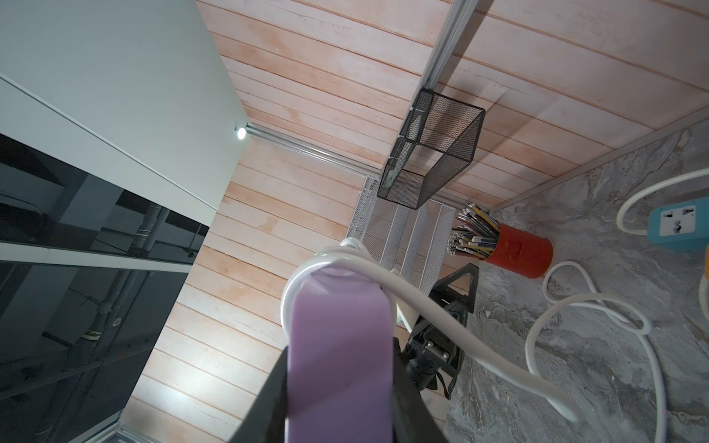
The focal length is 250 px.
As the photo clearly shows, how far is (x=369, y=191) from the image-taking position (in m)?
0.81

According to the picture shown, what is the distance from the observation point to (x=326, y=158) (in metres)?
0.92

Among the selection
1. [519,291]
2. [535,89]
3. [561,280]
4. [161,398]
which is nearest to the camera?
[535,89]

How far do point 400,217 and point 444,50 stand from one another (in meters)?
0.47

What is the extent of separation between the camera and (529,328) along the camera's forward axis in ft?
1.72

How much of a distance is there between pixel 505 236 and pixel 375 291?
0.57m

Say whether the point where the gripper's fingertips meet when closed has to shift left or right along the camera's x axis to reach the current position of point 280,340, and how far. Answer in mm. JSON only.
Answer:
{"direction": "left", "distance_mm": 200}

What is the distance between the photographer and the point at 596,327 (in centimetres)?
39.3

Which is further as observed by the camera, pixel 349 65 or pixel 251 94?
pixel 251 94

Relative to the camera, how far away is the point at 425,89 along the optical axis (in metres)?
0.47

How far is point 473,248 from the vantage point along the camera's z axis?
0.53 m

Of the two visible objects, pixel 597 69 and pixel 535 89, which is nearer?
pixel 597 69

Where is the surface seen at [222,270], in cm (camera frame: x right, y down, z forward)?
(-41.4, 17.0, 87.4)

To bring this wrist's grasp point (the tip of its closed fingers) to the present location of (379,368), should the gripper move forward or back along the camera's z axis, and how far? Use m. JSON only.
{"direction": "back", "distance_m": 0.021}

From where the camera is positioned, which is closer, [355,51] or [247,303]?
[355,51]

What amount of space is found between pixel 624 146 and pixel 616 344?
0.32m

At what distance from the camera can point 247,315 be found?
2.750 feet

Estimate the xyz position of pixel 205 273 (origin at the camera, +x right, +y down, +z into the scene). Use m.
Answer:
(-0.474, 0.180, 0.875)

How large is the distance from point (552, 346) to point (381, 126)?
0.59 meters

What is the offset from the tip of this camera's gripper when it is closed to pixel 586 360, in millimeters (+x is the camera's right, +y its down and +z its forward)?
(392, 161, 300)

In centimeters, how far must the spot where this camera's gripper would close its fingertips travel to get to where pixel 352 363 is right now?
2.3

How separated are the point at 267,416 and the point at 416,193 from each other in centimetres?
75.3

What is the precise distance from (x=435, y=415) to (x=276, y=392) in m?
0.89

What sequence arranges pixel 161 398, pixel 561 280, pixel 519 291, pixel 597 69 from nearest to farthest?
pixel 597 69
pixel 561 280
pixel 519 291
pixel 161 398

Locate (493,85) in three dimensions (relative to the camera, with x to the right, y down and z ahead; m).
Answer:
(0.294, -0.236, 0.471)

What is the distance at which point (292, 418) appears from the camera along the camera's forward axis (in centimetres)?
7.3

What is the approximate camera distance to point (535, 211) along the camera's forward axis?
24.15 inches
